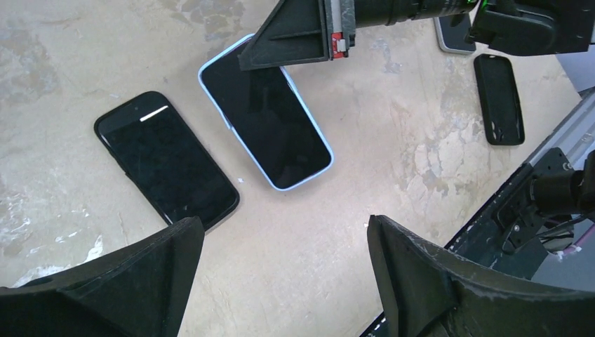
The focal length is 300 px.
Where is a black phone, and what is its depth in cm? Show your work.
Location: (166, 161)
Edges: (122, 104), (214, 225)
Size in the image = √((214 − 122)² + (225 − 104)²) = 152 px
Actual size ≈ 15.1 cm
Distance = focal length × actual size ÷ size in the image = 300 × 15.1 ÷ 152 = 29.8 cm
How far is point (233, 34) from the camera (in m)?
0.361
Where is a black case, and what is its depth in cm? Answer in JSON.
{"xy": [497, 84], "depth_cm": 49.0}
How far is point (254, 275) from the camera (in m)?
0.326
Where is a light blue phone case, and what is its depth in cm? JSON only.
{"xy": [318, 172], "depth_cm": 32.5}
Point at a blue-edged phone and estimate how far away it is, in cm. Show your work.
Location: (255, 97)
Edges: (225, 50), (309, 180)
Size in the image = √((309 − 225)² + (180 − 50)²) = 155 px
Actual size ≈ 15.1 cm
Distance = focal length × actual size ÷ size in the image = 300 × 15.1 ÷ 155 = 29.2 cm
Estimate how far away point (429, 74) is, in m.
0.454
